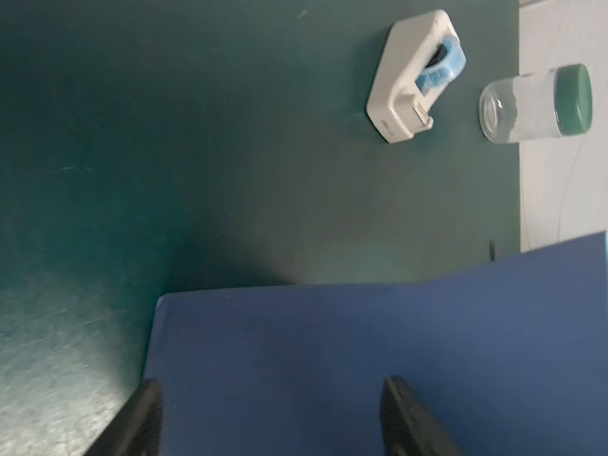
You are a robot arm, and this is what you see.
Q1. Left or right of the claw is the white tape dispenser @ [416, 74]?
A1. Right.

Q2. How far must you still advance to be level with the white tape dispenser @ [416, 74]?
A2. 288 mm.

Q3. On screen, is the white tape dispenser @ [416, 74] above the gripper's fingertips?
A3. Yes.

